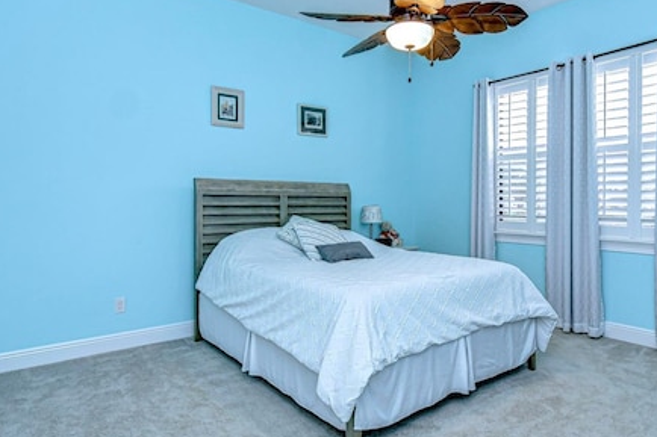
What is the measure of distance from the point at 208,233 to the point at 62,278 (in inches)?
38.9

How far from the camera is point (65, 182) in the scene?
3.34m

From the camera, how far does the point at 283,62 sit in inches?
166

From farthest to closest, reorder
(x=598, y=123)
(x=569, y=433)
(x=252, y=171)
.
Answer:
1. (x=252, y=171)
2. (x=598, y=123)
3. (x=569, y=433)

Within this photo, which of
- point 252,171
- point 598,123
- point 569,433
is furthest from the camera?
point 252,171

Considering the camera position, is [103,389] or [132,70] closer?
[103,389]

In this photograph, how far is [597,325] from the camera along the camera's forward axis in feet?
11.4

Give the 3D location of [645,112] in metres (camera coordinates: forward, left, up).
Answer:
(3.20, -2.37, 0.79)

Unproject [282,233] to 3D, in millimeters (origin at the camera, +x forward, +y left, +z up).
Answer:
(3635, 342, -108)

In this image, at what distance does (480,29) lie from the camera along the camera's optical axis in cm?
232

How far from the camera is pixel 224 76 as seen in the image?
3924mm

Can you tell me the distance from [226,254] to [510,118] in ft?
9.16

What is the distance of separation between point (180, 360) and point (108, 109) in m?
1.85

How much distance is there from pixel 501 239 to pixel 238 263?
248 centimetres

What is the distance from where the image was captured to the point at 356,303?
2112 millimetres

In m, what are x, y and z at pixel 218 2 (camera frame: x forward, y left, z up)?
(3.86, 0.91, 1.82)

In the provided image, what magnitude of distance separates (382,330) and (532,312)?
1.20 metres

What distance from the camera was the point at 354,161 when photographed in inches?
186

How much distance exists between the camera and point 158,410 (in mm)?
2601

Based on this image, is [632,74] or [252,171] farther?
[252,171]

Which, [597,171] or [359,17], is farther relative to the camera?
[597,171]

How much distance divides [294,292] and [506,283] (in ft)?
4.13

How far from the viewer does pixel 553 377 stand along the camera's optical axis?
2.81 m
